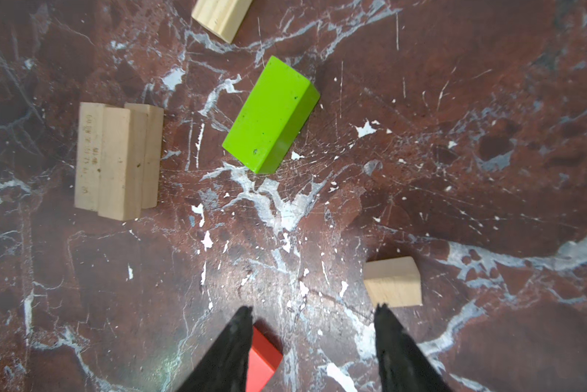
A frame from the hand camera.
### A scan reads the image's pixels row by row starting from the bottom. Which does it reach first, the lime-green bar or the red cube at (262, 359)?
the red cube

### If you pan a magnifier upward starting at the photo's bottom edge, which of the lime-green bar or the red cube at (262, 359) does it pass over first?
the red cube

